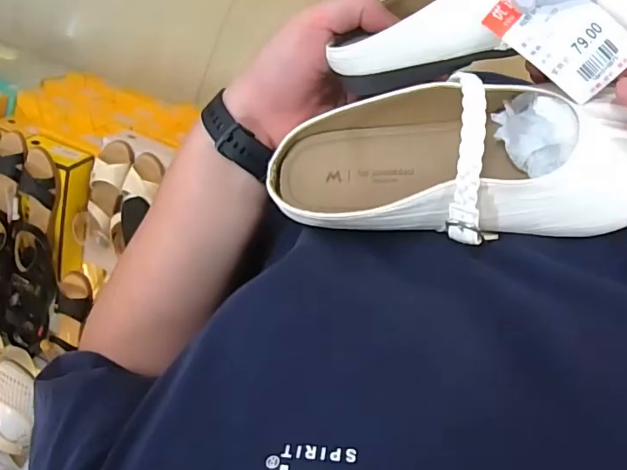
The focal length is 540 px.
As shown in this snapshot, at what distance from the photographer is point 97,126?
1.30 meters

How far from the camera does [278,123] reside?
0.30m

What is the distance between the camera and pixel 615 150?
0.760 ft

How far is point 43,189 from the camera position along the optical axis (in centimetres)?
105.5

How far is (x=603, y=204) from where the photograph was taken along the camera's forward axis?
0.801 ft

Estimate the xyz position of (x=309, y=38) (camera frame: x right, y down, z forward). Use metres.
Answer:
(-0.008, -0.107, 0.283)

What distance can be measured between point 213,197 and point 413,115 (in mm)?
126

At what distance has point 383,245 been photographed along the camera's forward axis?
0.880ft

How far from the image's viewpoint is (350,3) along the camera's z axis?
0.28 meters

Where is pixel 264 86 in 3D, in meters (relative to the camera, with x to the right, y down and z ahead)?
(-0.031, -0.082, 0.292)

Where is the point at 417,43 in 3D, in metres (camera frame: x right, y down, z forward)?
(0.048, -0.098, 0.257)

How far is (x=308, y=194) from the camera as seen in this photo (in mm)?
298

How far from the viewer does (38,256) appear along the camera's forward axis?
1087 mm
